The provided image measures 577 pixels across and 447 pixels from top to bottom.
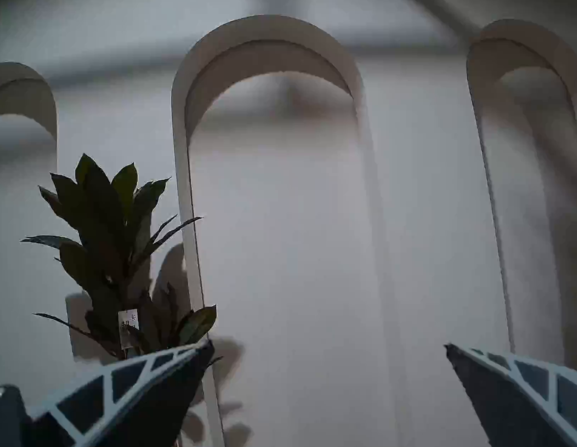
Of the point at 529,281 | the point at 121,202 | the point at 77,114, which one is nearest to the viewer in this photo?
the point at 121,202

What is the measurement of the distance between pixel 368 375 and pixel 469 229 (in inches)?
31.01

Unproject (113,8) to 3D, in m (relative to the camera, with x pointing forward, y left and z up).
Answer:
(1.482, 0.788, 0.956)

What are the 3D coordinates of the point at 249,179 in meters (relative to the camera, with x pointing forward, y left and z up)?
(1.585, 0.179, 0.199)

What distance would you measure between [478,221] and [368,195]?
499mm

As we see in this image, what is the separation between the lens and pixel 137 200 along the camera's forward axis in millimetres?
1128

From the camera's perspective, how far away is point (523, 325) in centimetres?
150.9

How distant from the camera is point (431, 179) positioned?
4.613ft

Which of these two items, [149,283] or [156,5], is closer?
[149,283]

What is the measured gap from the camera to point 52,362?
1.460m

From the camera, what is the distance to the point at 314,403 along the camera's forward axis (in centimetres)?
146.2

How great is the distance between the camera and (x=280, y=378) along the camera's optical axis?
1.478 m

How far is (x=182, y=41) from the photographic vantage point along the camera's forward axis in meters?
1.463

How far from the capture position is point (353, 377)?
147.3cm

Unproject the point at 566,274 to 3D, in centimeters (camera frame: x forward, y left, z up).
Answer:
(154.3, -144.7, -24.9)

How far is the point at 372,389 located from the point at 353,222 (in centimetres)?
77.0

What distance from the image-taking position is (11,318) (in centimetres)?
148.1

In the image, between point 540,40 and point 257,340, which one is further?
point 540,40

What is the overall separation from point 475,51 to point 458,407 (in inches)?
70.14

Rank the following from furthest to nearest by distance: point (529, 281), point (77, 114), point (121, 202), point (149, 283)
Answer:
point (529, 281) > point (77, 114) > point (149, 283) > point (121, 202)

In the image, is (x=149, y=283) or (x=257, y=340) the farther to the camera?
(x=257, y=340)

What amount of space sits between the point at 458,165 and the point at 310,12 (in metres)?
0.930

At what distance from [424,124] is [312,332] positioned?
1033 mm
